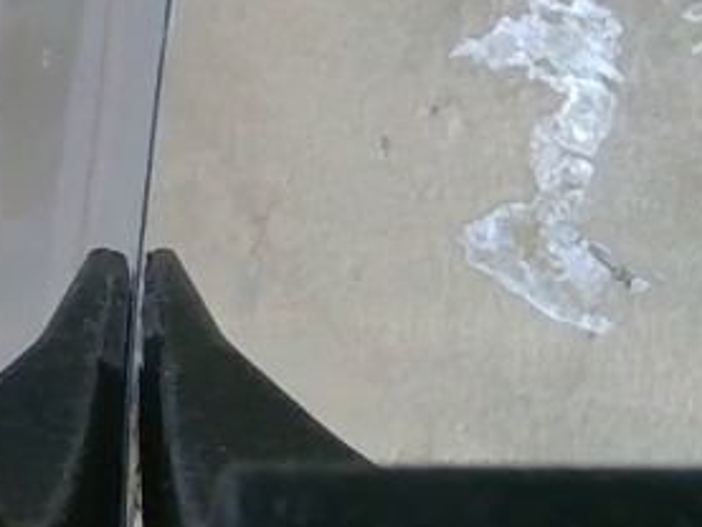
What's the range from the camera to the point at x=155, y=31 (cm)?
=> About 27.2 centimeters.
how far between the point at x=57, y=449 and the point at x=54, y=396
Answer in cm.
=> About 1.1 centimeters.
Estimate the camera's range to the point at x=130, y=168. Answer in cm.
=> About 29.0 centimeters.
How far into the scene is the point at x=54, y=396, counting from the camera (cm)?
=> About 9.0 centimeters.
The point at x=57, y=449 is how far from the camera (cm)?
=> About 7.9 centimeters.
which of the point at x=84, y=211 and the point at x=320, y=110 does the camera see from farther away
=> The point at x=84, y=211.
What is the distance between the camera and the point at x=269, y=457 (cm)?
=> About 8.0 centimeters.
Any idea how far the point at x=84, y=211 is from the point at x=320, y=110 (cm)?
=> About 9.9 centimeters.
